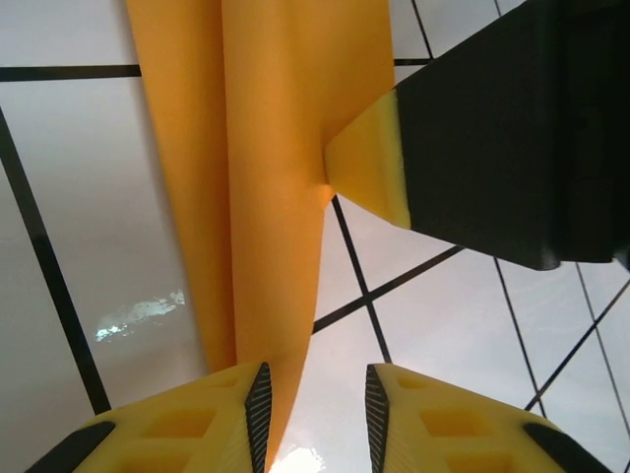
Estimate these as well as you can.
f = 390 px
Relative to the camera, pixel (311, 43) sits at a depth of 5.3 in.
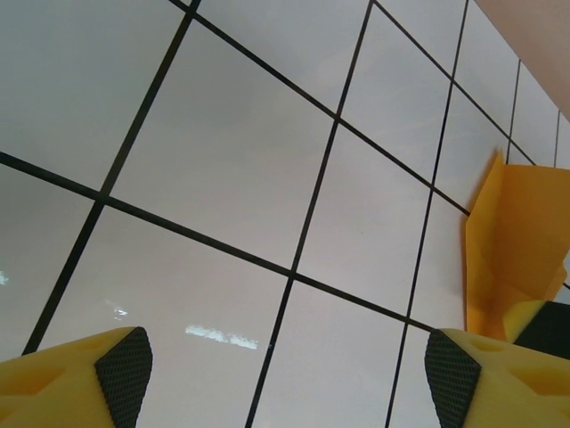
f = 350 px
Relative to the camera, pixel (65, 392) sits at a depth of 2.4 in.
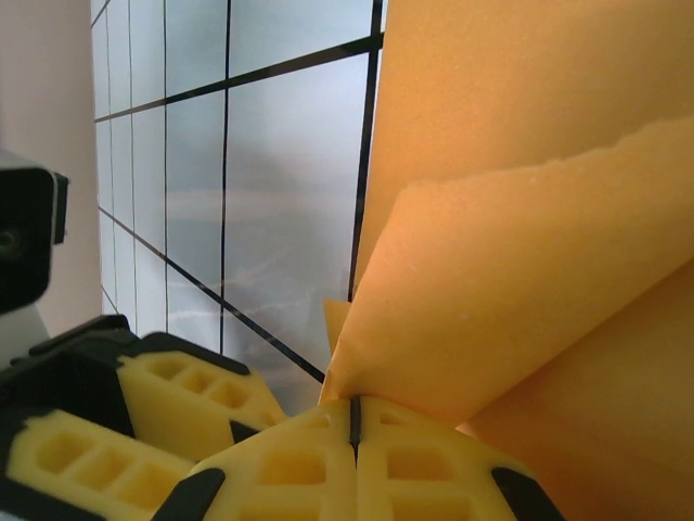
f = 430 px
Relative to the camera, pixel (478, 148) sits at a depth of 3.4 in.
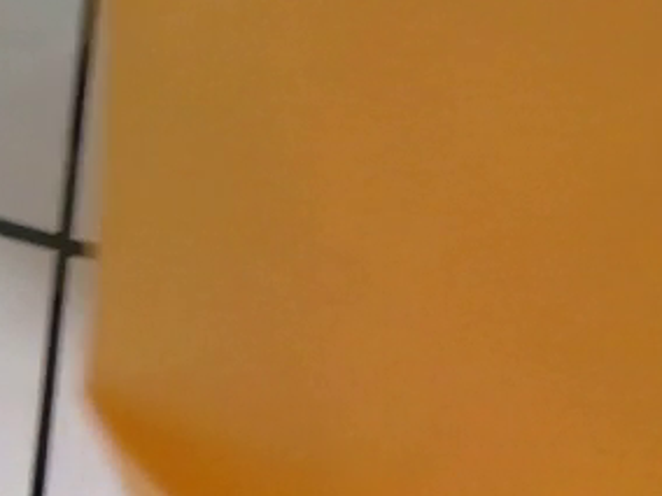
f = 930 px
Relative to the camera, pixel (12, 397) sits at a depth of 7.8 in.
